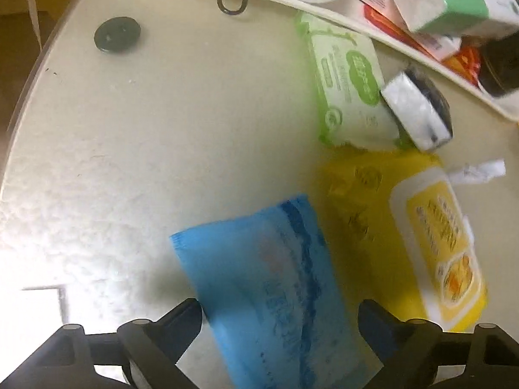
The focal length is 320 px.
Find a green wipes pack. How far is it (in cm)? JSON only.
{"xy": [353, 111], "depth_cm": 18.0}
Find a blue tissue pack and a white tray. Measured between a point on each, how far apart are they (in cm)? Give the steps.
Blue tissue pack: at (260, 271), depth ~ 16.1 cm
White tray: at (346, 11), depth ~ 20.4 cm
Gap across the image ~ 20.5 cm
Depth gap = 20.4 - 16.1 = 4.3 cm
Total distance = sqrt(gap across the image**2 + depth gap**2) = sqrt(20.5**2 + 4.3**2) = 20.9 cm
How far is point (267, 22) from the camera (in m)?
0.188
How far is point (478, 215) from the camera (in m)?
0.246
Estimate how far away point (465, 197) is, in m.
0.241
